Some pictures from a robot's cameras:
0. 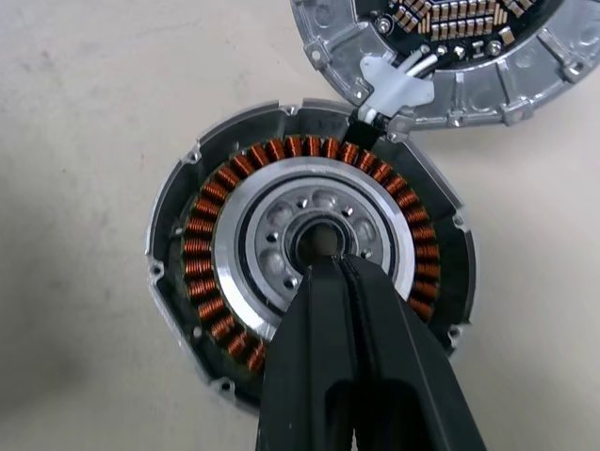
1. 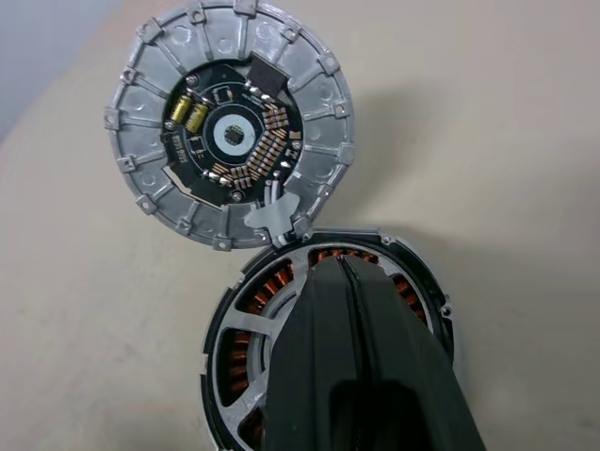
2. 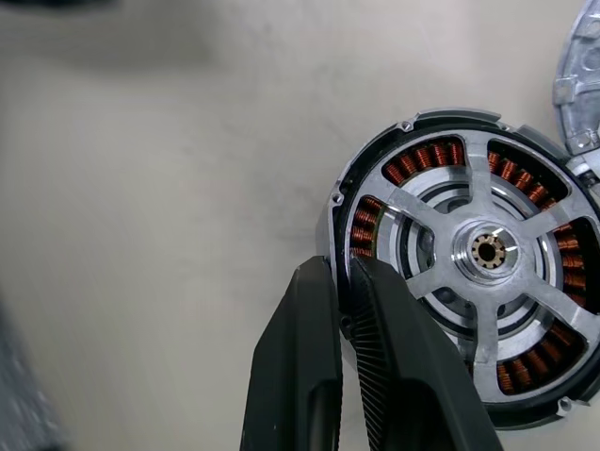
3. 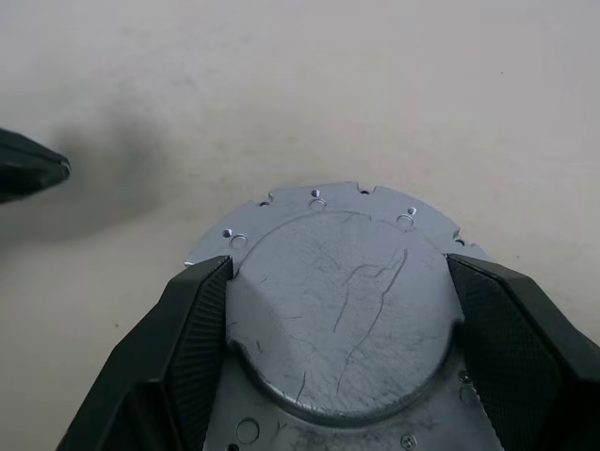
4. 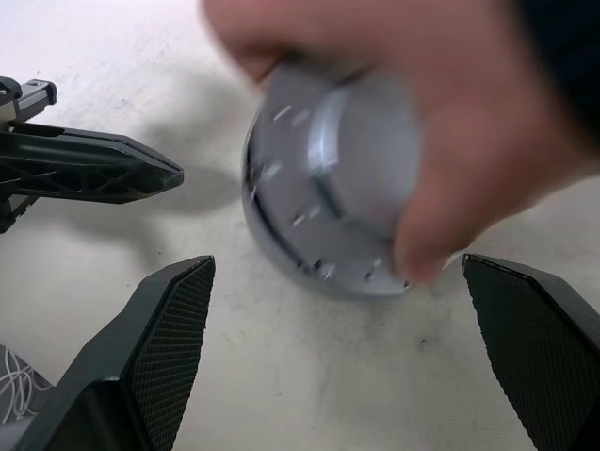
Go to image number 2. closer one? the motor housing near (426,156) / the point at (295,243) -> motor housing near (426,156)
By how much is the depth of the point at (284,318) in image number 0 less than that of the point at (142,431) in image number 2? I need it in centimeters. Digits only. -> 4.3
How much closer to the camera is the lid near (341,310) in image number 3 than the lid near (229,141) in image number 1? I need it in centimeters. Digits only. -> 5.0
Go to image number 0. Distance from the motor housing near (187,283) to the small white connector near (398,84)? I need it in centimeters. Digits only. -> 8.2
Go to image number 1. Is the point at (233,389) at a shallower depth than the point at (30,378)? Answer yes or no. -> Yes.
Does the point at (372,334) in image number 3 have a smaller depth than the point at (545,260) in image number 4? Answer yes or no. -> Yes.
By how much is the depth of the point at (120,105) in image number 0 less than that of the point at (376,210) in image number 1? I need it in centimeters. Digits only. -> 3.8
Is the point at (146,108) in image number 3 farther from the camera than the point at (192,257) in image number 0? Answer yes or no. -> Yes.
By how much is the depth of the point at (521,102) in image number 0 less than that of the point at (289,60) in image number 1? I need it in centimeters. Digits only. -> 2.1
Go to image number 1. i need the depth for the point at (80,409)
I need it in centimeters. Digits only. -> 18.9
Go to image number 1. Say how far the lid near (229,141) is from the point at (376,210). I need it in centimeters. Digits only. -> 7.3
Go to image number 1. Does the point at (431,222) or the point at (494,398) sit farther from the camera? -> point at (431,222)
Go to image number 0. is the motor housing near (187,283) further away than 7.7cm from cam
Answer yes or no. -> Yes.
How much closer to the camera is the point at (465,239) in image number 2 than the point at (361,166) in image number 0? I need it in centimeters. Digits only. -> 2.2
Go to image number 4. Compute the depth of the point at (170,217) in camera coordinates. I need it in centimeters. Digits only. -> 19.7
